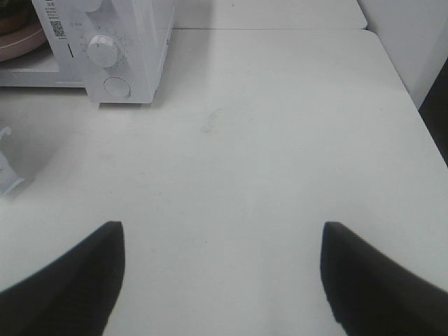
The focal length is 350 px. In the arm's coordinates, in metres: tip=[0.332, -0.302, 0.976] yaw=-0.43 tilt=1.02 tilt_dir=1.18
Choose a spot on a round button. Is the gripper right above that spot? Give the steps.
Round button: at (117, 87)
Spot straight below the gripper: below the picture
Offset right in the picture ≈ -0.158 m
Offset up in the picture ≈ 0.332 m
Picture right, in the arm's axes = (cos(yaw), sin(yaw)) = (cos(-0.43), sin(-0.43)) = (0.909, -0.417)
Picture up, in the arm's axes = (-sin(yaw), cos(yaw)) = (0.417, 0.909)
Move = offset right * picture right + offset up * picture up = -0.158 * (0.909, -0.417) + 0.332 * (0.417, 0.909) = (-0.005, 0.368) m
Goal = tip + move = (0.332, -0.302) + (-0.005, 0.368) = (0.327, 0.066) m
Length of the move = sqrt((-0.005)^2 + 0.368^2) = 0.368 m
Lined up (within 0.02 m)? 0.368 >= 0.02, so no
